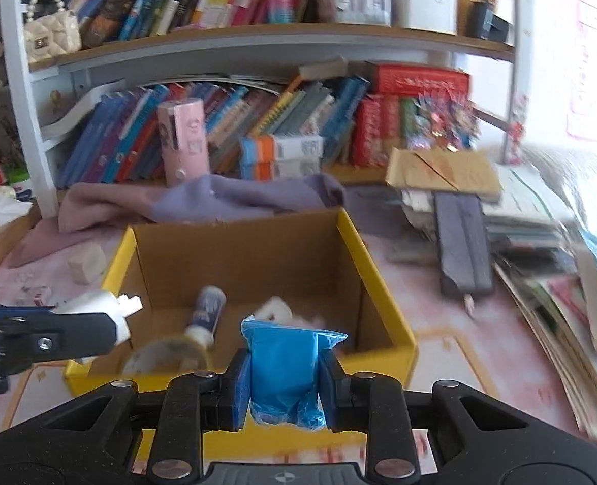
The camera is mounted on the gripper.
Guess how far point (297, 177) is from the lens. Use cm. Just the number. 65.6
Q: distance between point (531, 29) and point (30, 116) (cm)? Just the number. 95.0
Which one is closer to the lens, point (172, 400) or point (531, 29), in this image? point (172, 400)
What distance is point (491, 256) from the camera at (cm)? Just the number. 49.0
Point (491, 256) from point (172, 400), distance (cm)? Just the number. 51.3
